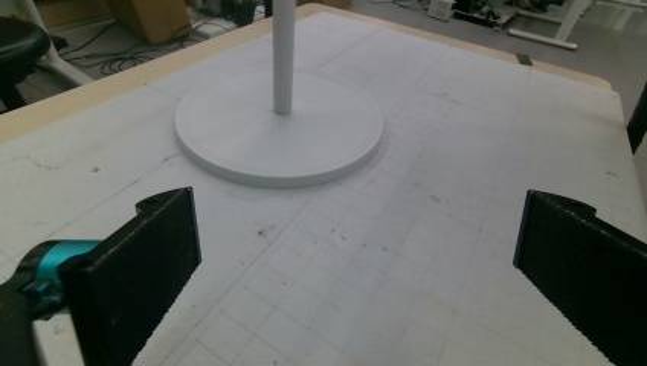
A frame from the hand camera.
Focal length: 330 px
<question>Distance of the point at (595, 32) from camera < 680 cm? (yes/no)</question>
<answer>yes</answer>
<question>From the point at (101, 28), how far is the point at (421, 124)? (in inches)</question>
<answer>99.8</answer>
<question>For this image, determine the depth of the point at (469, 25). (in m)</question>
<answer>2.972</answer>
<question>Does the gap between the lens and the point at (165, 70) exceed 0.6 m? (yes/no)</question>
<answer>no</answer>
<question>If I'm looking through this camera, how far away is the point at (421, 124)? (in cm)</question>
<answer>36.7</answer>
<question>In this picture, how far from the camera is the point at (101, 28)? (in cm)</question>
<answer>213.3</answer>
